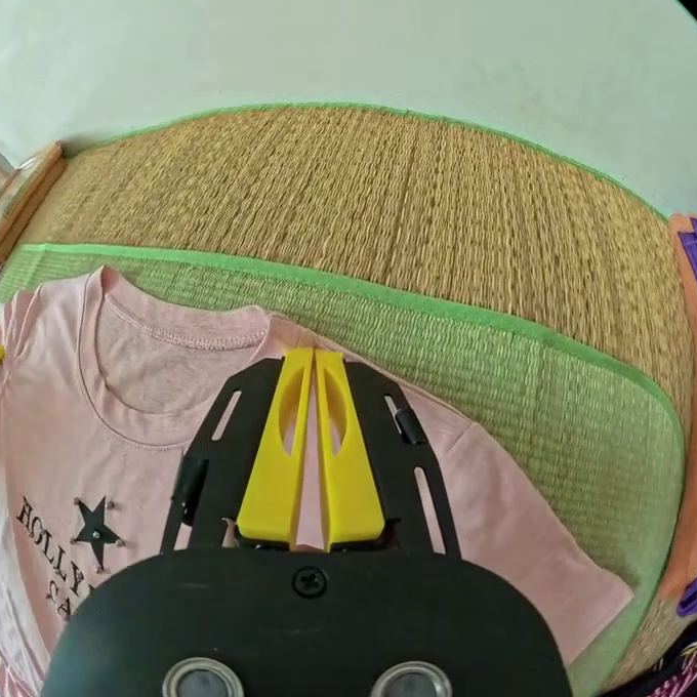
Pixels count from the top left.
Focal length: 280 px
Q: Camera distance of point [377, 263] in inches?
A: Looks like 7.8 inches.
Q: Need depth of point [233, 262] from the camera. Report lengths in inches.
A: Approximately 8.0 inches.
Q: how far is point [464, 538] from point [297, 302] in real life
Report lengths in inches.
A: Best guess: 7.0 inches.
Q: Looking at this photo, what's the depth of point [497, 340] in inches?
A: It's 6.7 inches away.
